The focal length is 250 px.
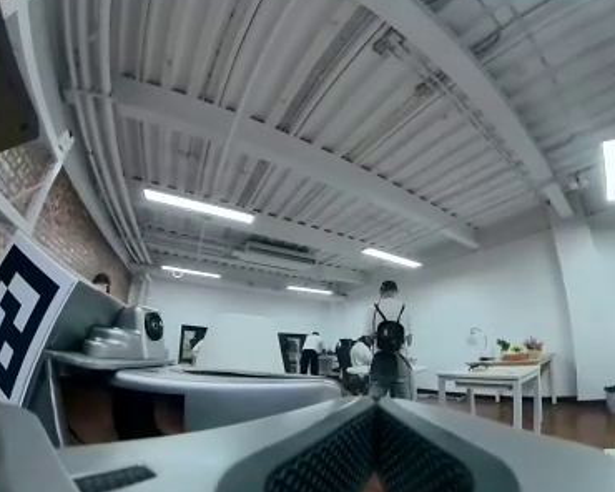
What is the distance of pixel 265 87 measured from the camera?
1.843 meters

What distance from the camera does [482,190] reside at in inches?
100.67

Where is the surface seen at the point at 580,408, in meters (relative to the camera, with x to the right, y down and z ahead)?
(2.887, 1.807, 1.362)

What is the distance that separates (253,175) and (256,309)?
10.531 feet

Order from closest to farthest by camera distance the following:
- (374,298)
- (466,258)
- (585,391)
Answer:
(585,391)
(466,258)
(374,298)

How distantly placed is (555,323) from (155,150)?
514.8 centimetres

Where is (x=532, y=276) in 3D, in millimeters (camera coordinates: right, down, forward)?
(2990, 379, 2481)

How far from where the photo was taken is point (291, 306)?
5412 mm

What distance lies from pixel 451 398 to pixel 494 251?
8.055 feet

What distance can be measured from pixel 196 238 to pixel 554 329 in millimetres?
5730

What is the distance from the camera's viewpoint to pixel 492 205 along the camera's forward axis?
2.656 metres

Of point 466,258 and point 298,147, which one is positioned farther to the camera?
point 466,258

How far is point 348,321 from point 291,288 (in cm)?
161.6

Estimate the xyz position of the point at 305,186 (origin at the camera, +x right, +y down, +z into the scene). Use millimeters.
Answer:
(-42, -703, 3018)

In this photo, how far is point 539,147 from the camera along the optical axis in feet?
5.644

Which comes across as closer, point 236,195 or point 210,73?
point 210,73

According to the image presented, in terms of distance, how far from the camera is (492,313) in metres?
2.891

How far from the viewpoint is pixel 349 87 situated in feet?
5.719

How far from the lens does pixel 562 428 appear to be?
46.50 inches

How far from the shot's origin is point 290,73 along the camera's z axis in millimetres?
1712

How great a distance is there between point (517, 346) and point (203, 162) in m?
4.383

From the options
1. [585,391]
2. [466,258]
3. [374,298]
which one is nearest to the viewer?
[585,391]

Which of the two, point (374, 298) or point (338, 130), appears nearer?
point (338, 130)
